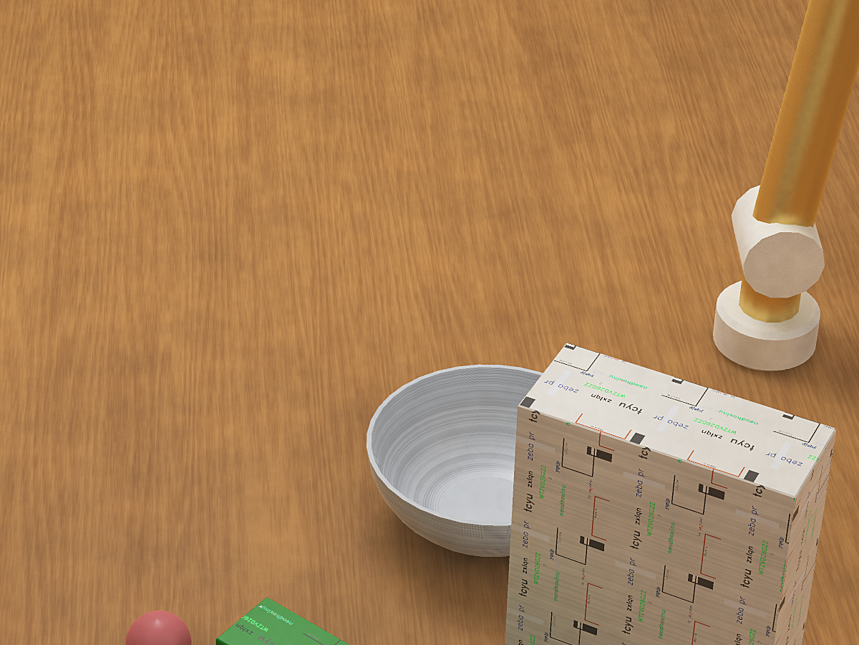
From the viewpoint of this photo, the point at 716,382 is 1.7 metres away.
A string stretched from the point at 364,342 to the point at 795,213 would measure 0.3 metres.
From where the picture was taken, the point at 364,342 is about 1.7 metres away.
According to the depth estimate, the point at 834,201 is 1.9 metres from the camera.
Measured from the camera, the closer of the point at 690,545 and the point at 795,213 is the point at 690,545.
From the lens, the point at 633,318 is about 1.7 metres away.
